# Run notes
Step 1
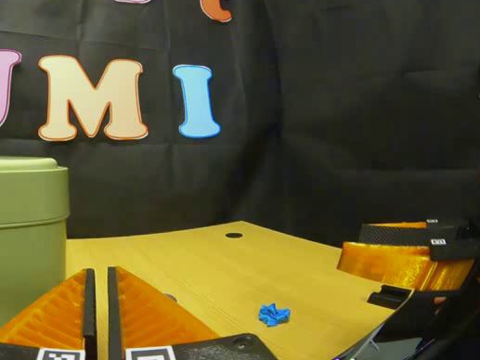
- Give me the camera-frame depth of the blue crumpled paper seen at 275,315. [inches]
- 16.8 inches
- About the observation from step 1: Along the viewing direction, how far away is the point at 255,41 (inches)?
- 43.0 inches
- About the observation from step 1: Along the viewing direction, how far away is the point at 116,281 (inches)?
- 5.3 inches
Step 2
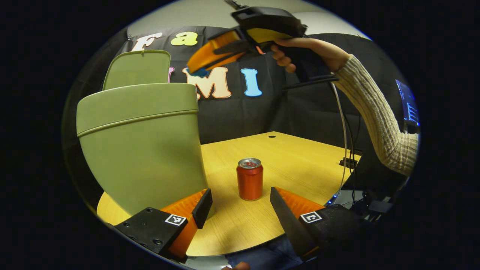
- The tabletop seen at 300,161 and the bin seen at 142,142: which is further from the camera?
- the tabletop
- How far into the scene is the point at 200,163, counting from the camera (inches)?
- 6.6 inches
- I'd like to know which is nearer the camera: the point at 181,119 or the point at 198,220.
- the point at 198,220
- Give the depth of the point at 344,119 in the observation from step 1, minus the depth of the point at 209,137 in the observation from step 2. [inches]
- 6.4 inches
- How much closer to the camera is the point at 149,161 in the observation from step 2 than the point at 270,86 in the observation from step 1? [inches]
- 39.6 inches
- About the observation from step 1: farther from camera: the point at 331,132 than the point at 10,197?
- yes
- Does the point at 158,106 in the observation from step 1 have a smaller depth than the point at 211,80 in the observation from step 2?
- no
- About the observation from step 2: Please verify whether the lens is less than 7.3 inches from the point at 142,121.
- yes
